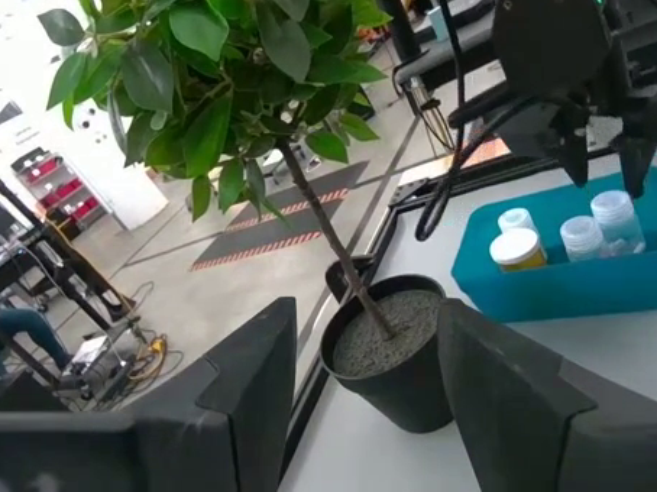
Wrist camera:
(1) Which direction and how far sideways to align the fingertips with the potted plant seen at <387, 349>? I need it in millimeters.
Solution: right by 40 mm
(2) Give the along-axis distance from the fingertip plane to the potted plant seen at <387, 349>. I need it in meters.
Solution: roughly 0.238 m
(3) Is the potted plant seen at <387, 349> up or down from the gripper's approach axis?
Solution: down
